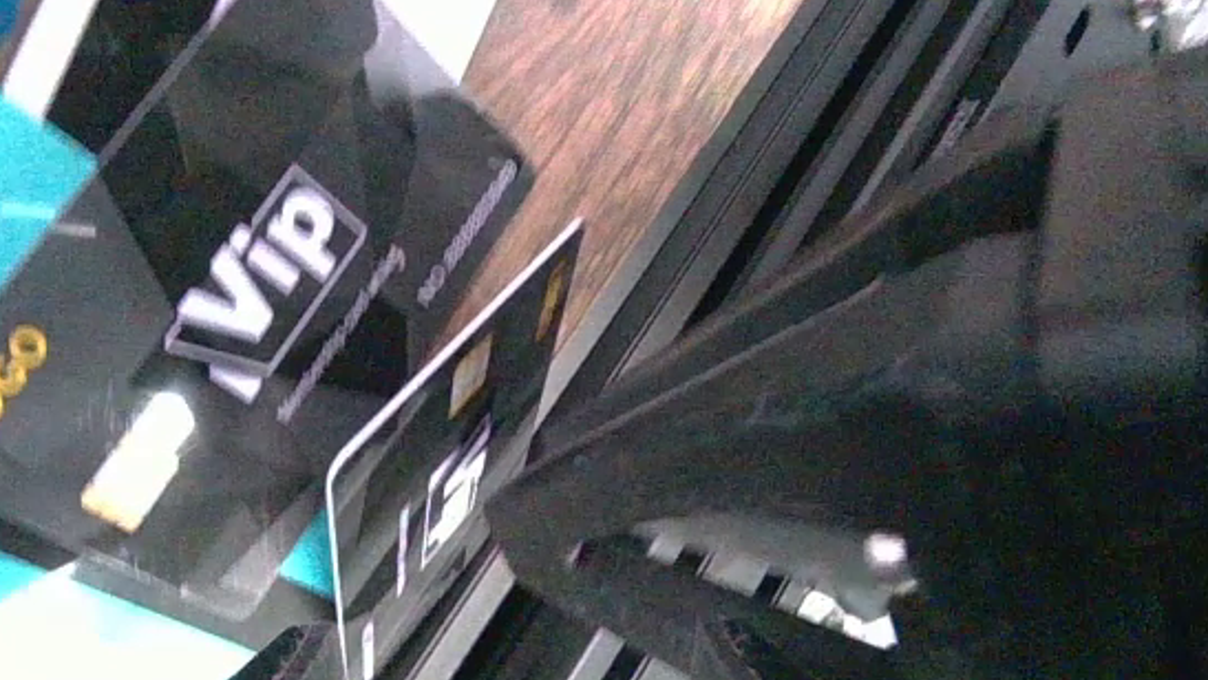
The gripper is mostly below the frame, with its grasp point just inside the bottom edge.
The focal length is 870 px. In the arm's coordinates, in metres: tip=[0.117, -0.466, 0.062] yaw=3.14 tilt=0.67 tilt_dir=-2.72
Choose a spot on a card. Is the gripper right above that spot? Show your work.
Card: pixel (409, 482)
Where the gripper would land: (333, 537)
Gap right in the picture ≈ 0.014 m
Gap up in the picture ≈ 0.006 m
Picture right, in the arm's axes = (cos(yaw), sin(yaw)) = (cos(3.14), sin(3.14)) = (-1.000, 0.002)
Picture up, in the arm's axes = (-sin(yaw), cos(yaw)) = (-0.002, -1.000)
Move = gap right × picture right + gap up × picture up = 0.014 × (-1.000, 0.002) + 0.006 × (-0.002, -1.000) = (-0.014, -0.006) m
Target = tip + move = (0.117, -0.466) + (-0.014, -0.006) = (0.103, -0.472) m
Distance to move = √((-0.014)² + (-0.006)²) = 0.015 m
Lined up (within 0.02 m)? 0.015 < 0.02, so yes
